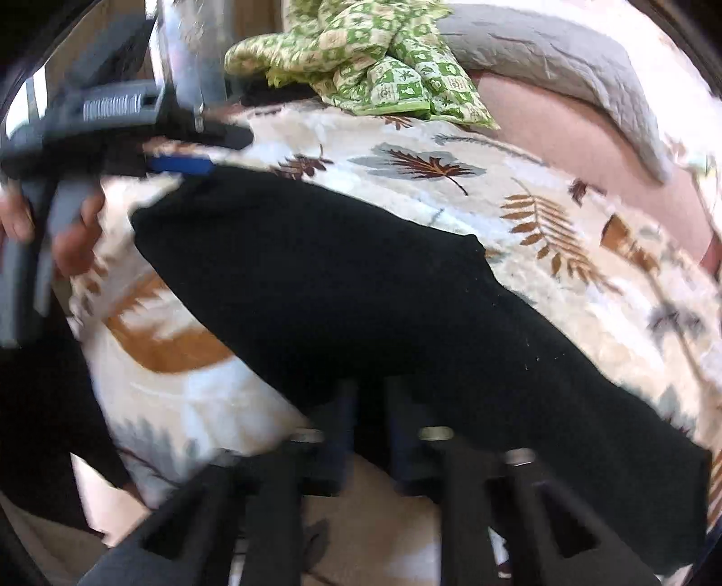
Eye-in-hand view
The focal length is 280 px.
(1) Find the distance between point <201, 267> and the camera. In centimeters, please. Format: JSON
Solution: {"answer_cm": 16}
(2) What's the depth of the pants located at <361, 293> in this frame? In centimeters, please. Format: JSON
Solution: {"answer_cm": 15}
(3) Tell me the distance from the camera to point <333, 213>. In centimeters, please. Format: JSON
Solution: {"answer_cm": 19}
(4) Depth reading at point <171, 411>? In centimeters, please. Format: JSON
Solution: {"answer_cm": 12}
(5) Relative to point <160, 487>, how far back does point <455, 173> sit? In centimeters, please. Format: JSON
Solution: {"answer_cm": 20}
